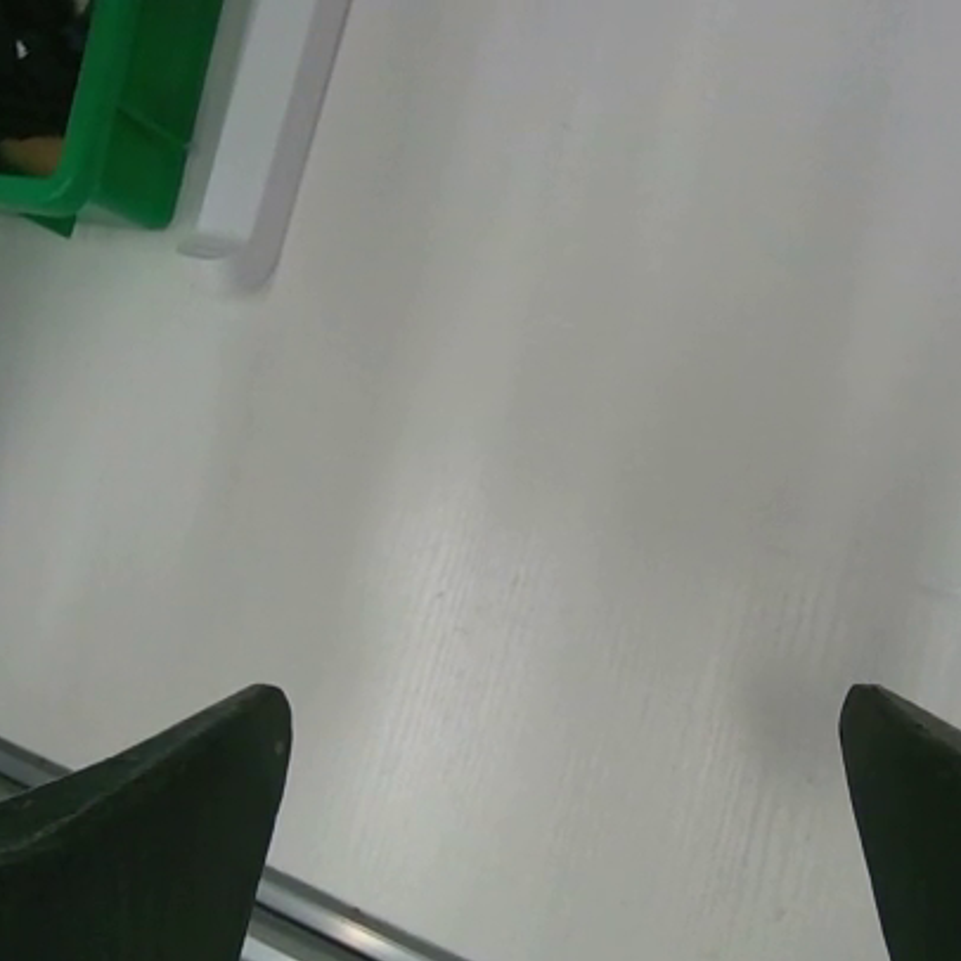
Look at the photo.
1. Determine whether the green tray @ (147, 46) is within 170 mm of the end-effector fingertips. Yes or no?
no
